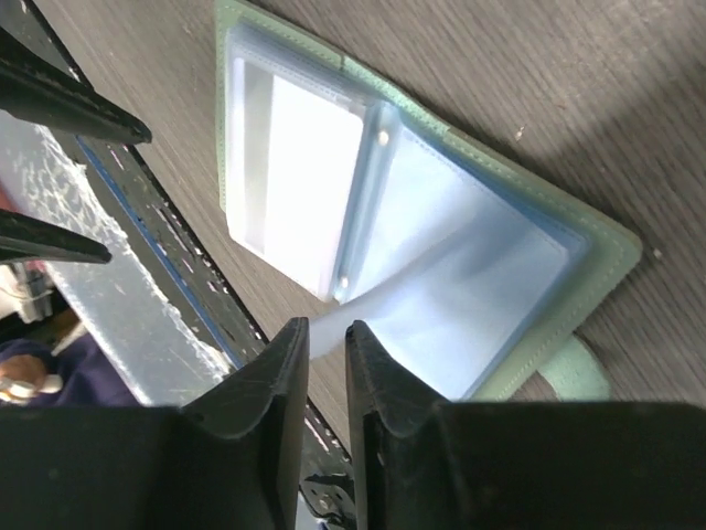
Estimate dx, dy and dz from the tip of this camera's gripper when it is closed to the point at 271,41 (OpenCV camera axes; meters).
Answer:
(-0.019, -0.096, 0.013)

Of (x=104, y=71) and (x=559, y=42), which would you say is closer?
(x=559, y=42)

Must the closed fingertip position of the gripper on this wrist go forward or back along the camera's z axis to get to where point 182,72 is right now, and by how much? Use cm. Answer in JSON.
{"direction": "forward", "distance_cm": 7.0}

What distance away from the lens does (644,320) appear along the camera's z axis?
5.08 inches

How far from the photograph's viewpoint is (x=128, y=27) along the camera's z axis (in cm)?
22.9

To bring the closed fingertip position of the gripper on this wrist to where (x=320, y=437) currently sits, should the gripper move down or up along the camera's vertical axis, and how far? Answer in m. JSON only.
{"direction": "down", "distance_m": 0.099}

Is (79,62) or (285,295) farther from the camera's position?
(79,62)

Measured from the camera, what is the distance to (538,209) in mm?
124

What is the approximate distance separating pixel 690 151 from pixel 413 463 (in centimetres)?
9.8

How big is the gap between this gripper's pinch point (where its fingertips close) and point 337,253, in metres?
0.04

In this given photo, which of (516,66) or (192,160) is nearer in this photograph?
(516,66)

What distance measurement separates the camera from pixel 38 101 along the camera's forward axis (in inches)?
6.23

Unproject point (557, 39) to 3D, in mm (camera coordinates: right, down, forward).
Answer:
(46, -51, 110)

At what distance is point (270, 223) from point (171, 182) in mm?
117

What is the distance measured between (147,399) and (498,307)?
665mm

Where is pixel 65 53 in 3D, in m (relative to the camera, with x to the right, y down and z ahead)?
(-0.185, -0.136, 0.298)

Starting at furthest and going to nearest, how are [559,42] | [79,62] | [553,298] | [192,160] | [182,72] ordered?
1. [79,62]
2. [192,160]
3. [182,72]
4. [553,298]
5. [559,42]

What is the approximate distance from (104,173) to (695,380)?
0.37 metres

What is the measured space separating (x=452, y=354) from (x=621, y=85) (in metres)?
0.10

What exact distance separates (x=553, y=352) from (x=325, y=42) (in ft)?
0.40

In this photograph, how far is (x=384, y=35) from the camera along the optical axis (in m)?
0.14

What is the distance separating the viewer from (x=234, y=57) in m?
0.16

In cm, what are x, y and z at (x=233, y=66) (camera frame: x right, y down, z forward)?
(-4.2, -6.9, 16.6)

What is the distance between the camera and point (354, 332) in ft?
0.42

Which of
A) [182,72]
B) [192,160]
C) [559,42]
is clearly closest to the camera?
[559,42]

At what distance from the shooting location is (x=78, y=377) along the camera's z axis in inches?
38.10

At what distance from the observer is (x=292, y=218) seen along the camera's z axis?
190mm
